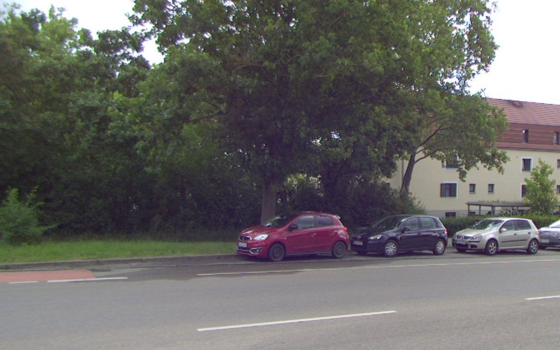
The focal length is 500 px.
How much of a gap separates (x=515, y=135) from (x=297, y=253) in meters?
44.6

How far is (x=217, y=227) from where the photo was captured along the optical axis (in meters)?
24.4

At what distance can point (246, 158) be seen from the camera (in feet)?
58.9

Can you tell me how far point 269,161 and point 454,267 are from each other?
761 centimetres

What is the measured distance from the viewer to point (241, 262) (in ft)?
45.2

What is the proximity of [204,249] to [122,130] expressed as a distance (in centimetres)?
631

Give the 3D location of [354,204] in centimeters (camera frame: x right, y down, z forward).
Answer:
(439, 166, 2903)

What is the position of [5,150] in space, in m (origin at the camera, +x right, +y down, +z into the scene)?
(-10.27, -0.81, 20.49)

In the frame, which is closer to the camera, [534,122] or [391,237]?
[391,237]

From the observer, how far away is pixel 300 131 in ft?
56.8

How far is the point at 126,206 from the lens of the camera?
24.2m

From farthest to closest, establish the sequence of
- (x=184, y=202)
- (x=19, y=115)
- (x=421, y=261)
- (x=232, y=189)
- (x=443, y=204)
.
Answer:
(x=443, y=204) > (x=232, y=189) > (x=184, y=202) > (x=19, y=115) > (x=421, y=261)

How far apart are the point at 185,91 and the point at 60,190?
8014 millimetres

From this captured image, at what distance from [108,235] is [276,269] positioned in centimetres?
886

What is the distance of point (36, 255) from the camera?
13.5 metres

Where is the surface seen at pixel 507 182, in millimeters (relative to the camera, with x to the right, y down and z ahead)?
(24306, 734, 51463)

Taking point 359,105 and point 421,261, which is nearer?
point 421,261

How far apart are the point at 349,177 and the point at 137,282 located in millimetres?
22695

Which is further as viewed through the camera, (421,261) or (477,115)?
(477,115)

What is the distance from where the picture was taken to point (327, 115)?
58.8ft

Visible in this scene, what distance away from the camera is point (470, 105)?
3184cm

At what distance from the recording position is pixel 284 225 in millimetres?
15348

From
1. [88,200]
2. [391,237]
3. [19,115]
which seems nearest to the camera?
[391,237]
